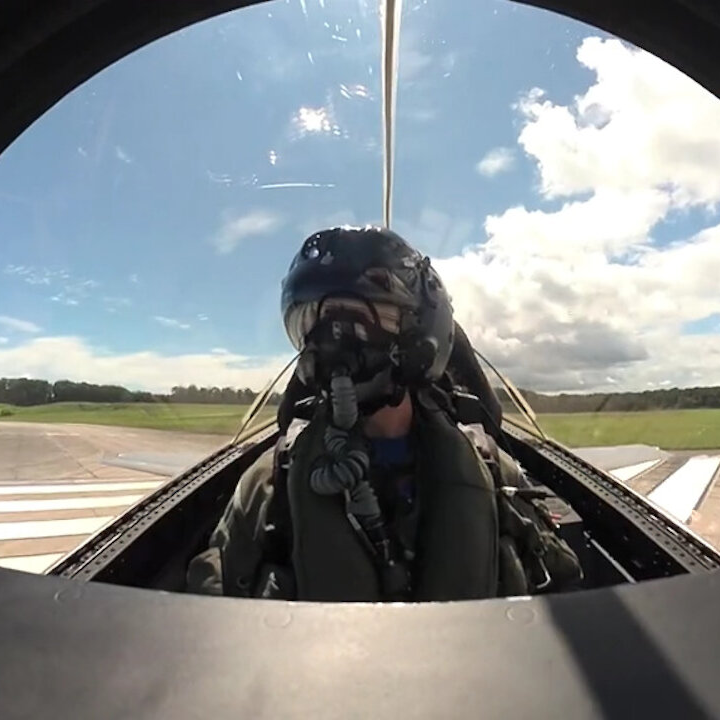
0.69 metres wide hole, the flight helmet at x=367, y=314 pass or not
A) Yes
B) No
A
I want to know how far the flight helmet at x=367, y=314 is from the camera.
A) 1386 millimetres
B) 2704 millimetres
A
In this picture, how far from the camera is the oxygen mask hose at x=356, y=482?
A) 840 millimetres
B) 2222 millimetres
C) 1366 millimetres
C
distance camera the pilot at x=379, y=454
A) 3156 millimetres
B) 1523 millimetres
B
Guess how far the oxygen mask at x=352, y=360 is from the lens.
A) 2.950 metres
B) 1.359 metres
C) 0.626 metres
B
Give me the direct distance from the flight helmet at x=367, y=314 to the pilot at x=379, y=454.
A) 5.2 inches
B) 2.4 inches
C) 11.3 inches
C
